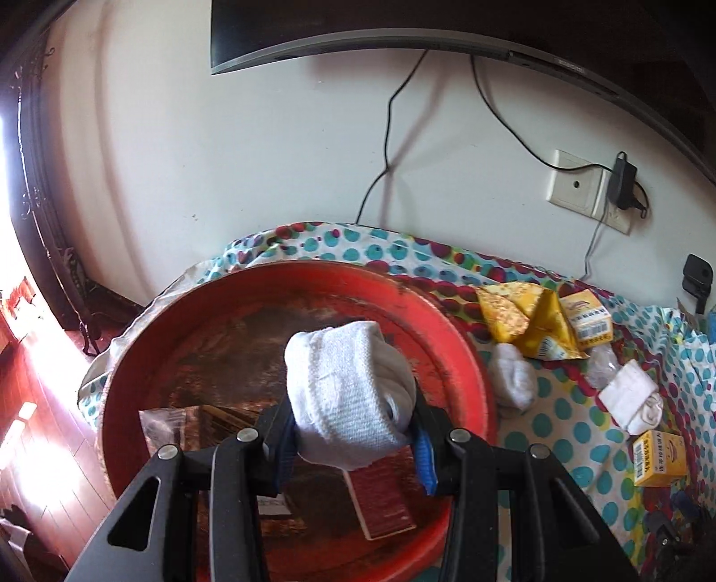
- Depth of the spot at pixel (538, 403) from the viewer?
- Maybe 8.0 inches.
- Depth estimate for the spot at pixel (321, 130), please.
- Depth: 14.8 inches.
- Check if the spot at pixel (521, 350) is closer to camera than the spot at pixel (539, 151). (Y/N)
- Y
